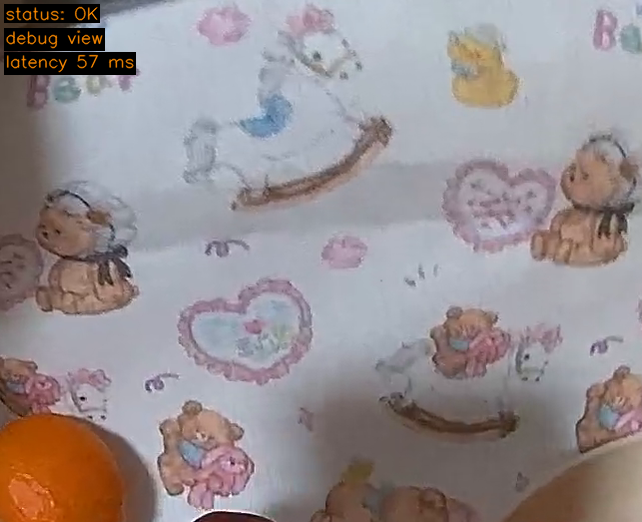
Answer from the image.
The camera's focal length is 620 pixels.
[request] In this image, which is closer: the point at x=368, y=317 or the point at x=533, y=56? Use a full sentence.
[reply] Between the point at x=368, y=317 and the point at x=533, y=56, the one more in the foreground is the point at x=533, y=56.
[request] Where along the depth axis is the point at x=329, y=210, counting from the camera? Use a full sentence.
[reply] Measured from the camera, the point at x=329, y=210 is 14.8 centimeters away.
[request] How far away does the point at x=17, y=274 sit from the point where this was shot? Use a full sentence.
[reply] The estimated depth of the point at x=17, y=274 from the camera is 15.2 centimeters.
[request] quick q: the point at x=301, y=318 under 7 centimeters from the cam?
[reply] No.
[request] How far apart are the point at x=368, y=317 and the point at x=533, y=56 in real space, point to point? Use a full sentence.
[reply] Between the point at x=368, y=317 and the point at x=533, y=56, the distance is 8.0 centimeters.
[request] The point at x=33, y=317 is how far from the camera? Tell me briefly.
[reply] The point at x=33, y=317 is at a depth of 15.8 centimeters.
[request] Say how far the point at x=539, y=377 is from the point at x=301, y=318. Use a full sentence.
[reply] The actual distance between the point at x=539, y=377 and the point at x=301, y=318 is close to 7.3 centimeters.
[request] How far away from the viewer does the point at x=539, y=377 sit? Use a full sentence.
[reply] From where the picture was taken, the point at x=539, y=377 is about 17.2 centimeters away.
